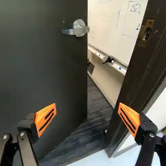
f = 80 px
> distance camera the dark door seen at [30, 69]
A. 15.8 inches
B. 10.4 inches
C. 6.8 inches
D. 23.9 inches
A
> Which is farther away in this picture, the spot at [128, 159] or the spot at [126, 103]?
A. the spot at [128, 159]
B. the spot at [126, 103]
A
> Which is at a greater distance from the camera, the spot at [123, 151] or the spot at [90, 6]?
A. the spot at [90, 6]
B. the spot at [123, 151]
A
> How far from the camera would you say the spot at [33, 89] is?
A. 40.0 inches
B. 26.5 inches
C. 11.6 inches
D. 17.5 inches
D
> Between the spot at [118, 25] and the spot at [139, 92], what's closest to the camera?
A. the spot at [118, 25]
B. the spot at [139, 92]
B
